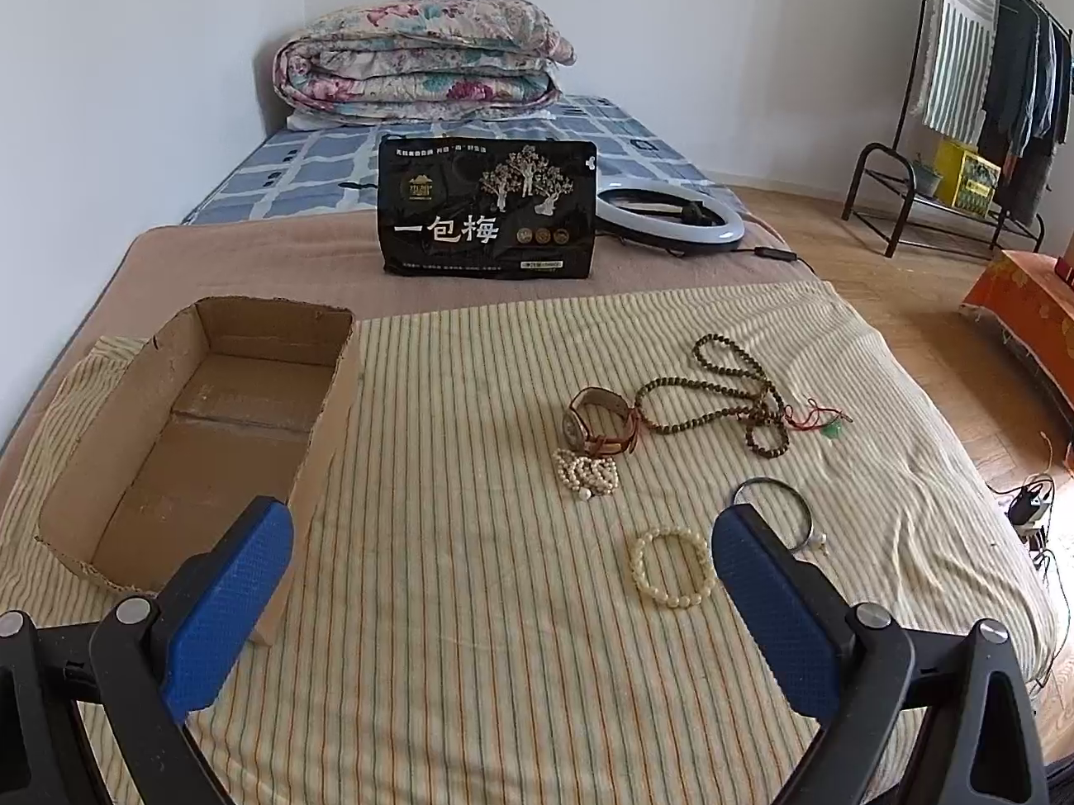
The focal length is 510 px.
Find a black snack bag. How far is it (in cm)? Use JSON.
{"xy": [487, 206], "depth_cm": 53.0}
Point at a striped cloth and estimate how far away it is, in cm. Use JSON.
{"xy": [496, 622], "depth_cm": 26.9}
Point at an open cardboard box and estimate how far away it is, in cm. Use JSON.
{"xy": [197, 450], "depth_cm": 34.2}
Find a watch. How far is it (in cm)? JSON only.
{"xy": [598, 421], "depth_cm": 39.5}
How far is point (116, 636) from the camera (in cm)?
5.5
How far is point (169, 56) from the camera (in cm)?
60.4
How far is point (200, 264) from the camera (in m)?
0.57
